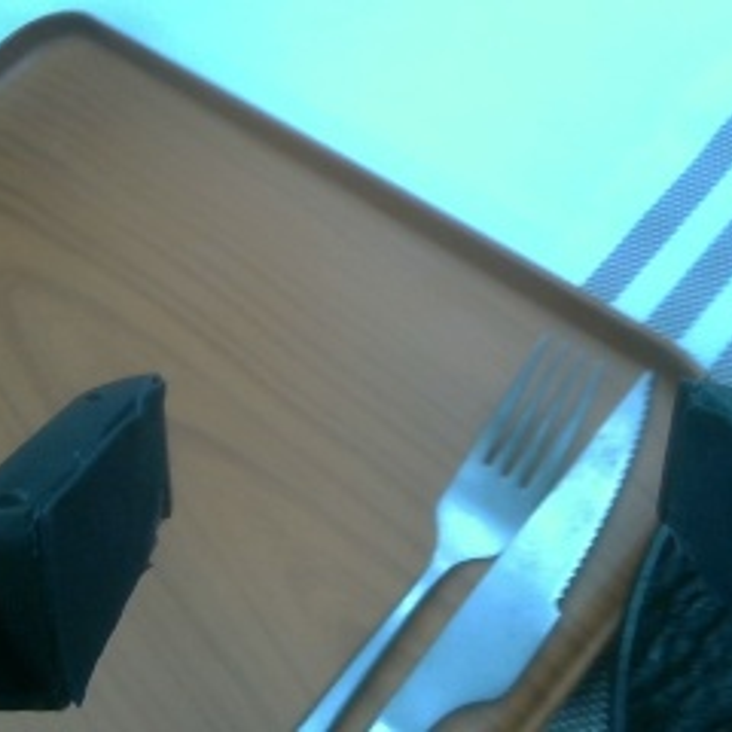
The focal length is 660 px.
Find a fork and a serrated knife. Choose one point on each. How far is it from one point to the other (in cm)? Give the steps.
Fork: pixel (513, 468), depth ~ 18.6 cm
Serrated knife: pixel (468, 669), depth ~ 16.4 cm
Difference across the image ~ 5.0 cm
Depth difference = 18.6 - 16.4 = 2.2 cm
Total distance = sqrt(difference across the image**2 + depth difference**2) = sqrt(5.0**2 + 2.2**2) = 5.5 cm
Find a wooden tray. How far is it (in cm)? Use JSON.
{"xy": [89, 230], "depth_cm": 27.3}
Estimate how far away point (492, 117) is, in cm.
25.3
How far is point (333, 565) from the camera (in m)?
0.188
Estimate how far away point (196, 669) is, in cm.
18.4
